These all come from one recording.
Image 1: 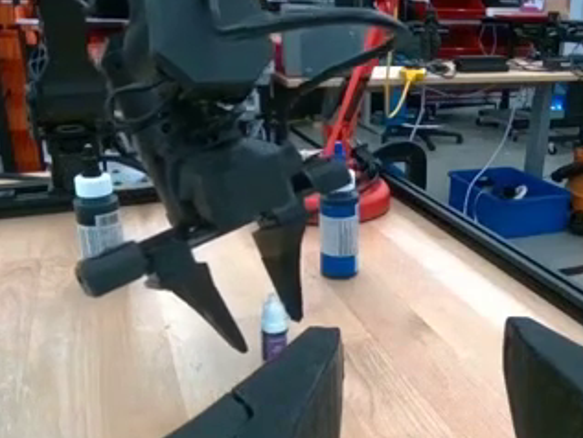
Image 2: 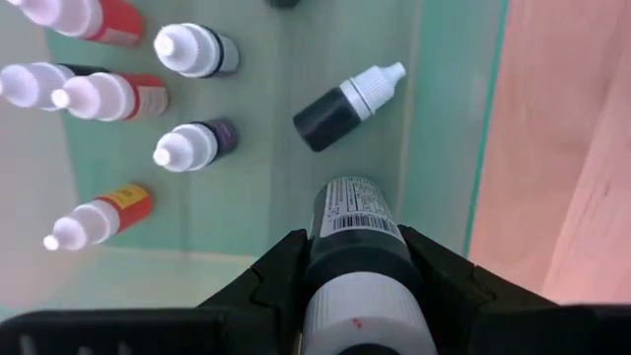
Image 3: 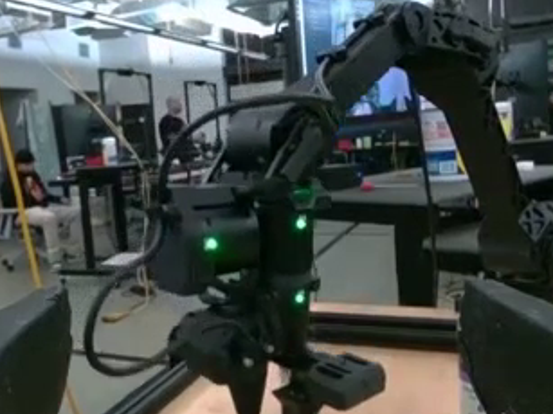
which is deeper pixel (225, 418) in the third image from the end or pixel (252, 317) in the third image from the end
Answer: pixel (252, 317) in the third image from the end
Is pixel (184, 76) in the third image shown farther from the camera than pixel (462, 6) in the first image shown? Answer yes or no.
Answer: yes
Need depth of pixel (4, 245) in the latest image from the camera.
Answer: 540.3 cm
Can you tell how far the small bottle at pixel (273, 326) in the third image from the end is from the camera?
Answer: 39.4 cm
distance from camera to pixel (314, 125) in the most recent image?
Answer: 43.3 cm
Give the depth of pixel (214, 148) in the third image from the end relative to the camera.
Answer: 35.6 cm
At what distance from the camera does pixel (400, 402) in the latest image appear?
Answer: 62.1 cm
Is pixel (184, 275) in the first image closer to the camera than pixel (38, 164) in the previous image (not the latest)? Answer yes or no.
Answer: no
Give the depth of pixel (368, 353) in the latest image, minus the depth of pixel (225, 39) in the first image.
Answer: 45.2 cm
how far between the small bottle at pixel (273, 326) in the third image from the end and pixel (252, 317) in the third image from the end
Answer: 8.1 cm
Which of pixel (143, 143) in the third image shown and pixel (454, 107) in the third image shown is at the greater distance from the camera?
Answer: pixel (143, 143) in the third image shown
